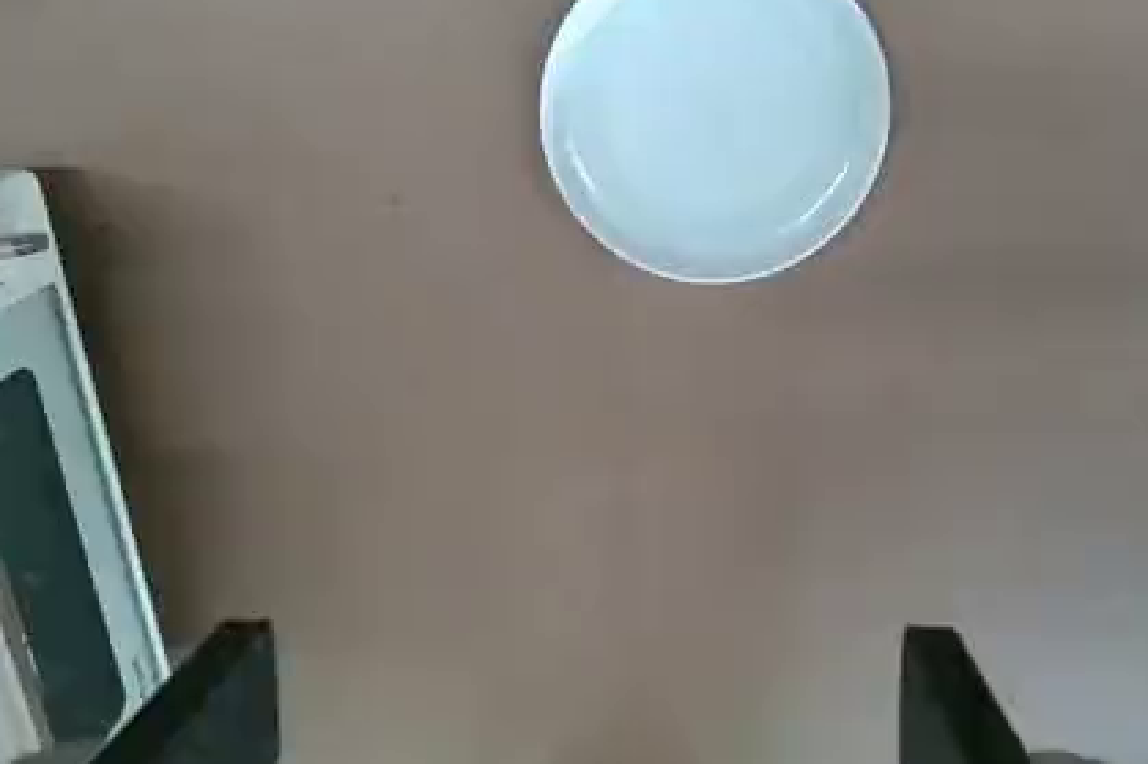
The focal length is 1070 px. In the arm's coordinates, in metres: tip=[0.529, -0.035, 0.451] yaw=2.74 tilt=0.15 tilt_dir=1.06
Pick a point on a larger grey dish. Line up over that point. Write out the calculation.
Larger grey dish: at (716, 105)
Where the gripper would land: (662, 169)
Error right in the image ≈ 0.030 m
Error up in the image ≈ 0.035 m
Image right, in the arm's axes = (cos(yaw), sin(yaw)) = (cos(2.74), sin(2.74)) = (-0.920, 0.391)
Image up, in the arm's axes = (-sin(yaw), cos(yaw)) = (-0.391, -0.920)
Move = error right · image right + error up · image up = 0.030 · (-0.920, 0.391) + 0.035 · (-0.391, -0.920) = (-0.041, -0.020) m
New position = tip + move = (0.529, -0.035) + (-0.041, -0.020) = (0.488, -0.055) m
Distance to move = √((-0.041)² + (-0.020)²) = 0.046 m
Lined up before the move (within 0.02 m)? 0.046 ≥ 0.02, so no
